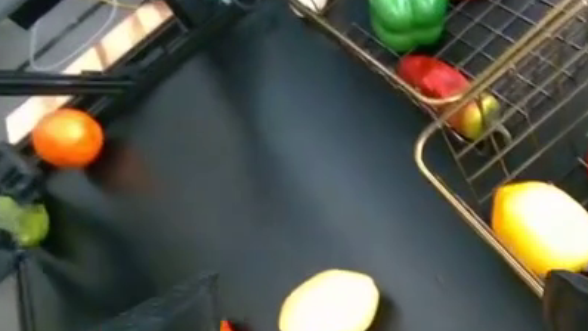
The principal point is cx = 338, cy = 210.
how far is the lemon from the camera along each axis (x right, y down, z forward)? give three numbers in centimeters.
(12.6, 1.2, 30.6)
